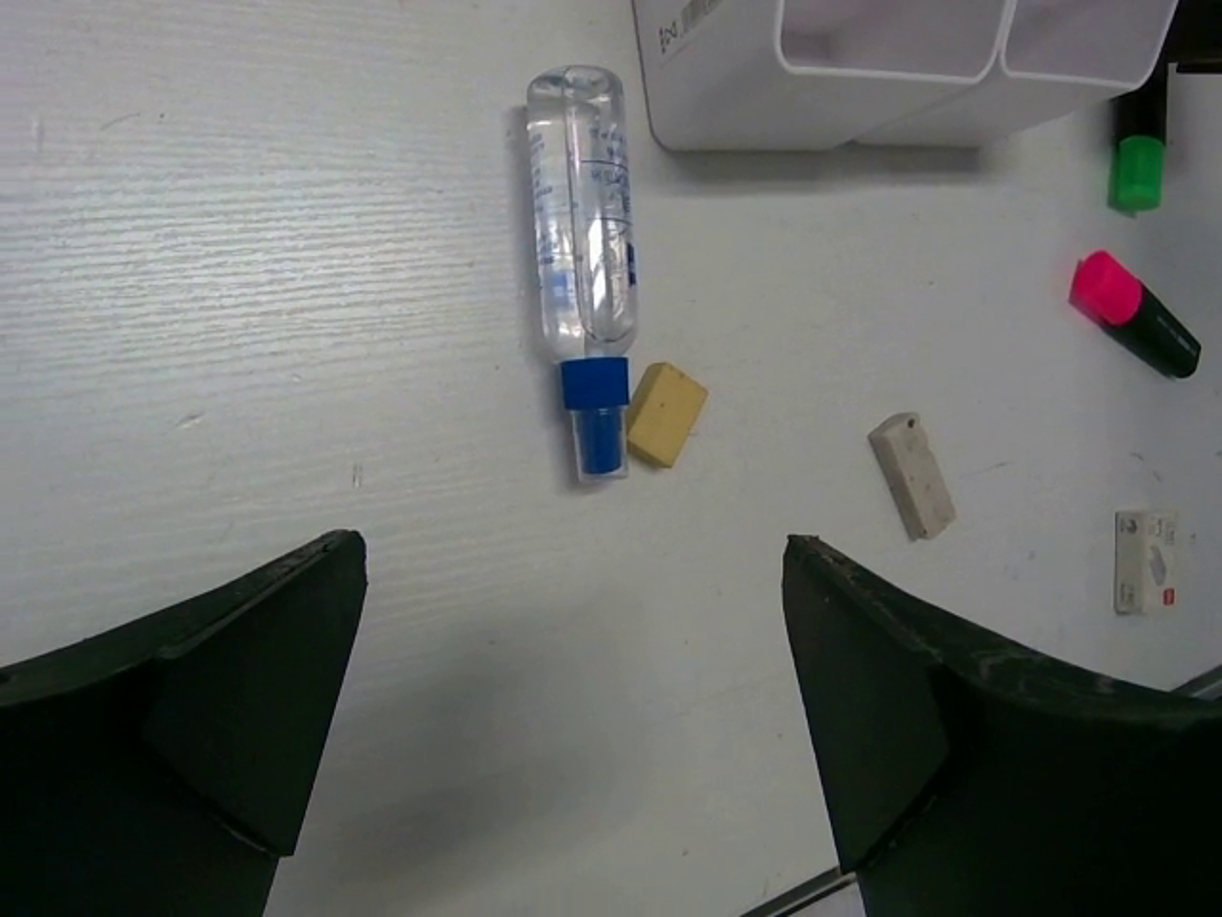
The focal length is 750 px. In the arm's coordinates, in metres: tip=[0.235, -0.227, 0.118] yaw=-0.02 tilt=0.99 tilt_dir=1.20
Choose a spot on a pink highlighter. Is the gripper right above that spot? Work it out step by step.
Pink highlighter: at (1104, 291)
Where the gripper would land: (427, 521)
Gap right in the image ≈ 0.338 m
Gap up in the image ≈ 0.111 m
Image right, in the arm's axes = (cos(yaw), sin(yaw)) = (cos(-0.02), sin(-0.02)) = (1.000, -0.020)
Image up, in the arm's axes = (-sin(yaw), cos(yaw)) = (0.020, 1.000)
Move = gap right × image right + gap up × image up = 0.338 × (1.000, -0.020) + 0.111 × (0.020, 1.000) = (0.340, 0.104) m
Target = tip + move = (0.235, -0.227) + (0.340, 0.104) = (0.575, -0.123) m
Distance to move = √(0.340² + 0.104²) = 0.356 m
Lined up (within 0.02 m)? 0.356 ≥ 0.02, so no
